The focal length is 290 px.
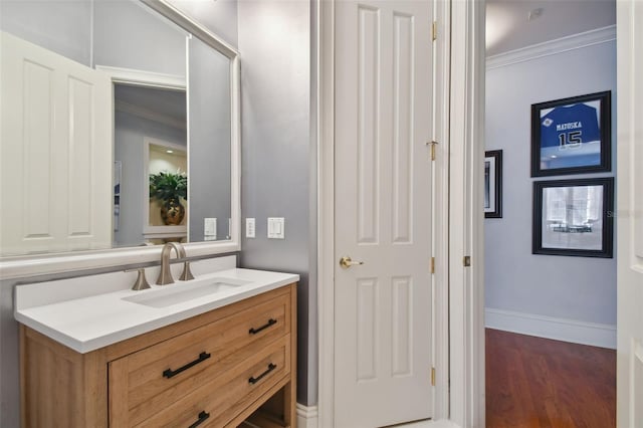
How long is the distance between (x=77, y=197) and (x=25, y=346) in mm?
522

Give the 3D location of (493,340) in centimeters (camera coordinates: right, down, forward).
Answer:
(170, 124, 286)

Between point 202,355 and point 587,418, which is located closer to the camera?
point 202,355

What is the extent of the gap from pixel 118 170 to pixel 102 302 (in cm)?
55

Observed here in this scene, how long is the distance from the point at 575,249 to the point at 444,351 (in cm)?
211

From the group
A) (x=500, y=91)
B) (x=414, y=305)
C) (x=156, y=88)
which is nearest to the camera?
(x=156, y=88)

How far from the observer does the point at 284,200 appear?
5.27ft

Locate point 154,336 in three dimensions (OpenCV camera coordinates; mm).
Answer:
(-490, 357, 849)

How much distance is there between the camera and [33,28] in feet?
3.32

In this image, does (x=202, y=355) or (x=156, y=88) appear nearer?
(x=202, y=355)

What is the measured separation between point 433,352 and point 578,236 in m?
2.20

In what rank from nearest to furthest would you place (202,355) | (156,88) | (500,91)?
1. (202,355)
2. (156,88)
3. (500,91)

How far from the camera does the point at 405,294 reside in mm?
1640

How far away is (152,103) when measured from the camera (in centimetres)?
138

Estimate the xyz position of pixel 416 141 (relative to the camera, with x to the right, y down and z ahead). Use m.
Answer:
(0.54, -0.42, 1.66)

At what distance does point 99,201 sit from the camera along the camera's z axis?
1178mm

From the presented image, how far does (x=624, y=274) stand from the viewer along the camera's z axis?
2.31 ft

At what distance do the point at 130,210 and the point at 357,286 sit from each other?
1.16 m

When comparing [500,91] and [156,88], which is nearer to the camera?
[156,88]

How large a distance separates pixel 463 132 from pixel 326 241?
3.17ft

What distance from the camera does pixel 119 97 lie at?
1235 mm

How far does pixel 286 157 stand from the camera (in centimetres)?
160

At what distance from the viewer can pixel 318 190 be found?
4.98 feet
